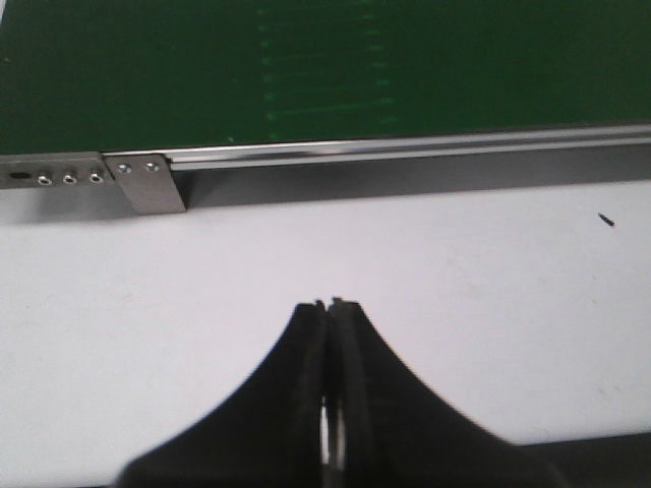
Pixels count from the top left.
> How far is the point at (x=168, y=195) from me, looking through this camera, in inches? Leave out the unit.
12.8
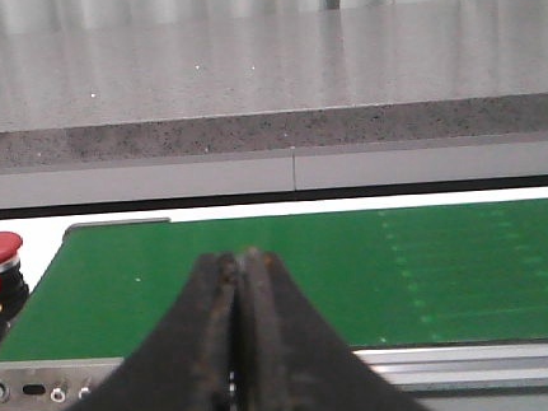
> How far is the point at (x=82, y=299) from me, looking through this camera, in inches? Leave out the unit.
14.8
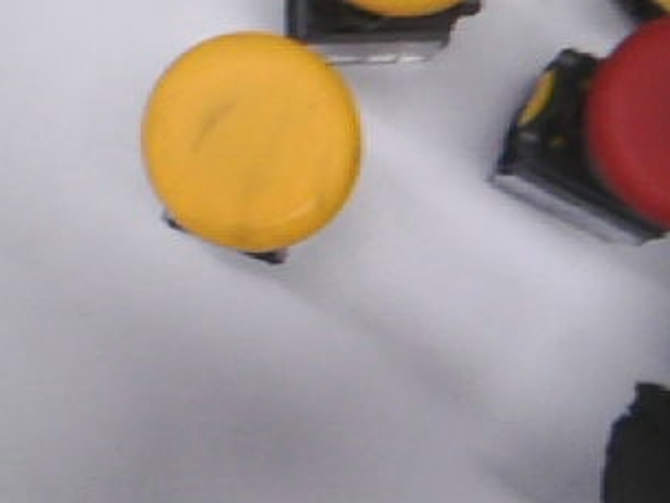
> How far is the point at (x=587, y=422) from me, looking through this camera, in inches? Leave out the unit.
10.2
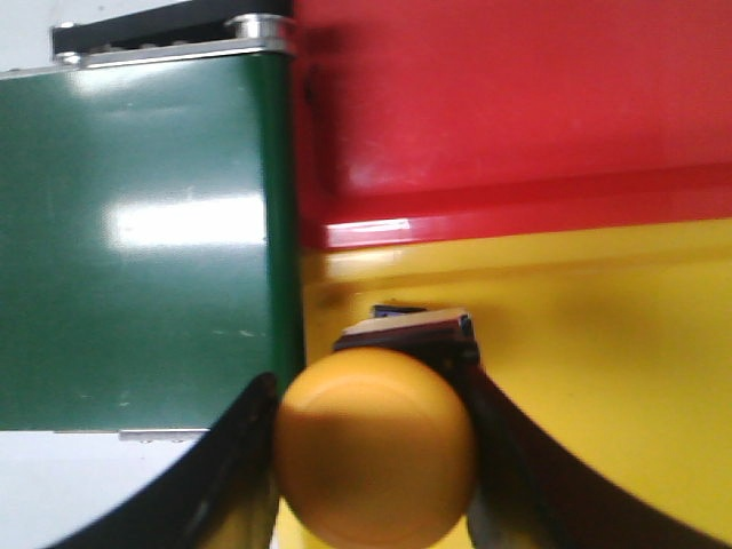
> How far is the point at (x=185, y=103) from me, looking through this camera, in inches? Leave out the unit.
8.9
